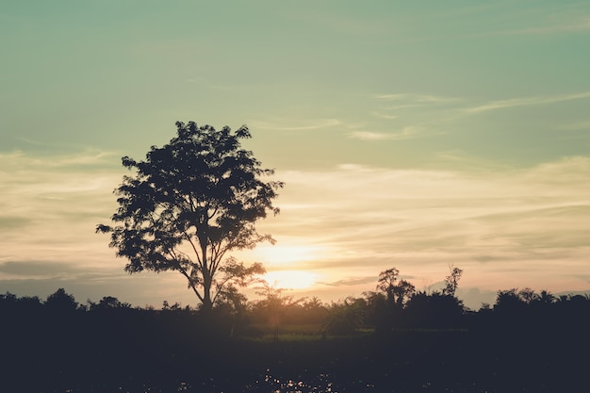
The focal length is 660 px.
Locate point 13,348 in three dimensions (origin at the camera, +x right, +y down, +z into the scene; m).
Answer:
(-19.70, 10.63, 46.50)

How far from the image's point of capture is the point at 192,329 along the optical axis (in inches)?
2229

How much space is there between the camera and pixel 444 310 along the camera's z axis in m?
72.0

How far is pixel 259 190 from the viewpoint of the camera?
6581 centimetres

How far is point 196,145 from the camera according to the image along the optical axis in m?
64.4

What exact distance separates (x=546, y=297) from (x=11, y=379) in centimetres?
4471

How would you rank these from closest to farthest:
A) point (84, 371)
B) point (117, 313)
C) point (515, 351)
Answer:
point (84, 371)
point (515, 351)
point (117, 313)

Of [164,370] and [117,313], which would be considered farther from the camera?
[117,313]

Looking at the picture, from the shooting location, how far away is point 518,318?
52812 mm

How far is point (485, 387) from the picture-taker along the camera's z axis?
3047 centimetres

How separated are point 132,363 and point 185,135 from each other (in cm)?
2617

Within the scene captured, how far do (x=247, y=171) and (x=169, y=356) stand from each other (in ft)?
74.7

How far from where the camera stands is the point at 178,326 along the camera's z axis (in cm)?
5588

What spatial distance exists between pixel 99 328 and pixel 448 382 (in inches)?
1178

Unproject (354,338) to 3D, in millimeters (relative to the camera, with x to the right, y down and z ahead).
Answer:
(5400, 12840, 59906)

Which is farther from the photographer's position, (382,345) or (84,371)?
(382,345)

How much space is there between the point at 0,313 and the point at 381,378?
107ft

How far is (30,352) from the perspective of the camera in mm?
46375

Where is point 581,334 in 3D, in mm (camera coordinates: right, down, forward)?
(20435, 9798, 47281)

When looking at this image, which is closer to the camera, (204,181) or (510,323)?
(510,323)

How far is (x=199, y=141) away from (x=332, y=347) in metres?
24.0

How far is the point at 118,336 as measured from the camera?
5144cm

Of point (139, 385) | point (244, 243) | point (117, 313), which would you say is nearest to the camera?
point (139, 385)
